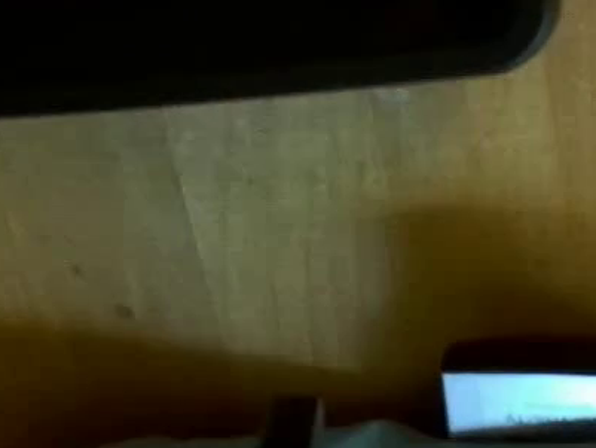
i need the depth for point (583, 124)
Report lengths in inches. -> Looks like 8.7 inches.
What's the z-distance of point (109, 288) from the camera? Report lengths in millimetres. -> I'd say 282 millimetres.
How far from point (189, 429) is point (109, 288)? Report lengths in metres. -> I'd say 0.043 metres.
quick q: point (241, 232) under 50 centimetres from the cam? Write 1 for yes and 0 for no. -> 1
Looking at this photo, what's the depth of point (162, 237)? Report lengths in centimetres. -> Looks like 27.0 centimetres.
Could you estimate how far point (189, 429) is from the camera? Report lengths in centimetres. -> The depth is 29.1 centimetres.
